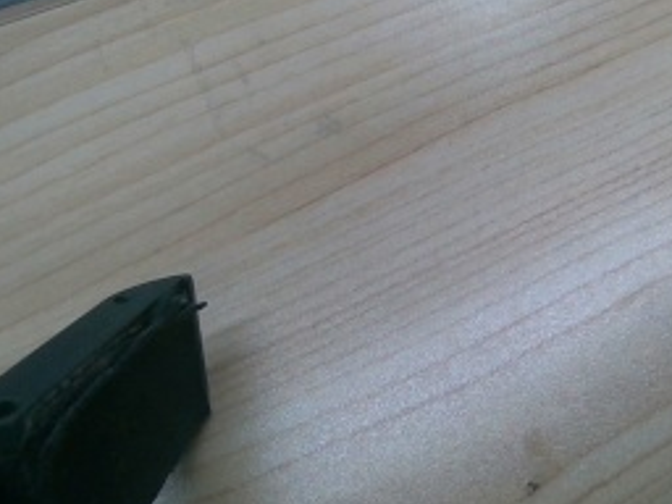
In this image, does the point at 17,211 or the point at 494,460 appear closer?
the point at 494,460

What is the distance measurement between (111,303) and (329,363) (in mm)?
37

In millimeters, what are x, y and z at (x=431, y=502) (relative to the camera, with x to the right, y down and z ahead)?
(15, 39, 87)

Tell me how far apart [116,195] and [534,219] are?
0.277 ft

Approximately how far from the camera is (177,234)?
0.12 m

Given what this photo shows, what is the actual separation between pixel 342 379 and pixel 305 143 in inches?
2.05

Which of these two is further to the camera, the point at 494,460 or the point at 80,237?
the point at 80,237

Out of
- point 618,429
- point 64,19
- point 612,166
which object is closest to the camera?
point 618,429

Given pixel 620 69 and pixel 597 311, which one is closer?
pixel 597 311

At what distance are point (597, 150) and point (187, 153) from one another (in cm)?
8.6

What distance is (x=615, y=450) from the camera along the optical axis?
0.09 metres

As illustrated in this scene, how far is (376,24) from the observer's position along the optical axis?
0.14m

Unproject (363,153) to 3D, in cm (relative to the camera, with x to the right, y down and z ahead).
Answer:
(0.6, -2.1, 12.0)

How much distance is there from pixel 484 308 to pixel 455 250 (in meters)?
0.01

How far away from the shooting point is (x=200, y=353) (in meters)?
0.09

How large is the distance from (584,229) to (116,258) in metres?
0.09

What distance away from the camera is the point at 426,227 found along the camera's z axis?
0.11m

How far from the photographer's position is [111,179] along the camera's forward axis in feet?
0.41

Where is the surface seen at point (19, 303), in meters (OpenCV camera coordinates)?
(-0.058, 0.010, 0.115)

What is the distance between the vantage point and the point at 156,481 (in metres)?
0.08

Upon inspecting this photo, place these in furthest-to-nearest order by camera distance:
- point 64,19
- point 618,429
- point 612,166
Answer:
point 64,19 > point 612,166 > point 618,429

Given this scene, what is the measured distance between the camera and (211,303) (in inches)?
4.31

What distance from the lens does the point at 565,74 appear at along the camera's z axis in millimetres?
123
